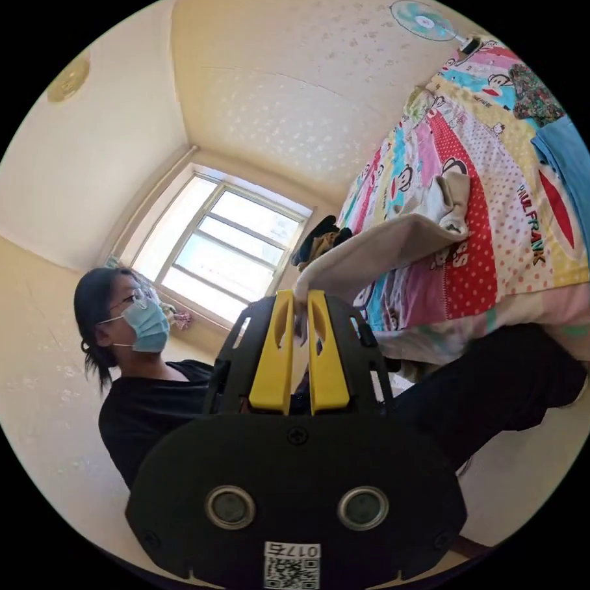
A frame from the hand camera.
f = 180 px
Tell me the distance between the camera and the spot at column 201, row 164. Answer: Estimated at 218 cm.
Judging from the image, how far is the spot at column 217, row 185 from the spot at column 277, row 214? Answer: Estimated: 111 cm.
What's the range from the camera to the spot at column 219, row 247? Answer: The spot at column 219, row 247 sits about 224 cm away.
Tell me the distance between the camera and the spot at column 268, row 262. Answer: Depth: 228 cm.
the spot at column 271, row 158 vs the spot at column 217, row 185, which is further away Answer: The farther one is the spot at column 217, row 185.
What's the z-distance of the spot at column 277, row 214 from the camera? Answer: It's 244 cm away.
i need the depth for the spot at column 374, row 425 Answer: The depth is 4 cm.
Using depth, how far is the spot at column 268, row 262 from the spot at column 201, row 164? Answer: Around 194 cm.
